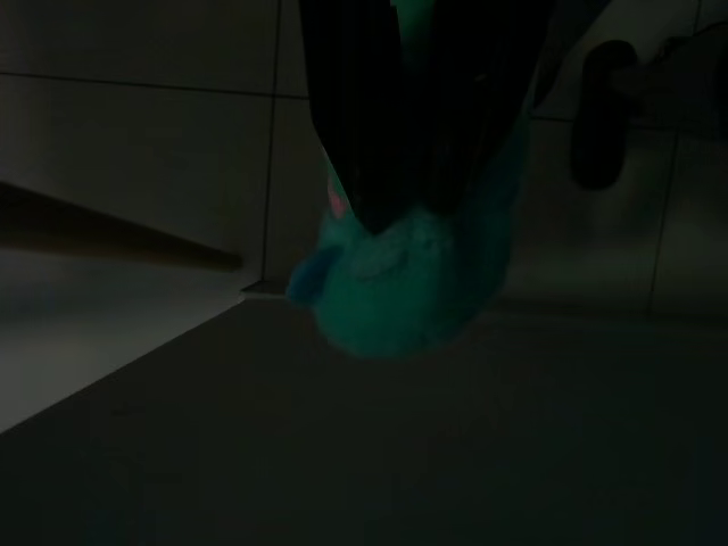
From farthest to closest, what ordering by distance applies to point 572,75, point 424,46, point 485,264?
point 572,75 → point 485,264 → point 424,46

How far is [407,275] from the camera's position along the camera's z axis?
9.9 centimetres

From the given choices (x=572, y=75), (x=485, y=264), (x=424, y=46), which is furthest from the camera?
(x=572, y=75)

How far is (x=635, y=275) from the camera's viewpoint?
2.030 ft

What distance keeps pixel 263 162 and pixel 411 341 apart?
549mm

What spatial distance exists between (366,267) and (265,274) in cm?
54.2

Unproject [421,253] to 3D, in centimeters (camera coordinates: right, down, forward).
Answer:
(1.2, -0.6, 9.4)

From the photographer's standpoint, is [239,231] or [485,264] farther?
[239,231]

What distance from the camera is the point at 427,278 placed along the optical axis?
9.7 cm

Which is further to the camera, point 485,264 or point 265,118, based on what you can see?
point 265,118

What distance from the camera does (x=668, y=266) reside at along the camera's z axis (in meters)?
0.62

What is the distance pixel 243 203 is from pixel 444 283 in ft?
1.83

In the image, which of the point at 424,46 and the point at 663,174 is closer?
the point at 424,46

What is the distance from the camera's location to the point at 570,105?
58.4 cm

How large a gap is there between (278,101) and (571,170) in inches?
15.84

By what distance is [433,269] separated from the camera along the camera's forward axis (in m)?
0.10

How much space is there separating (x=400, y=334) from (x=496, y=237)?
0.03m

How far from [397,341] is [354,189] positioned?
4.4 centimetres

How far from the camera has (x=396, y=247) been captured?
9.6cm

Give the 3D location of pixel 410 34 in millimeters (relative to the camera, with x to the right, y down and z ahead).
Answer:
(7, -39, 71)

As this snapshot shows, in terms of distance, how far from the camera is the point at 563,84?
0.58 m

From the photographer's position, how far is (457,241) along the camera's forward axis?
9.3 cm

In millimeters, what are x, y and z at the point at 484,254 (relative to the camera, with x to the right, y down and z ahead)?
(27, -6, 101)
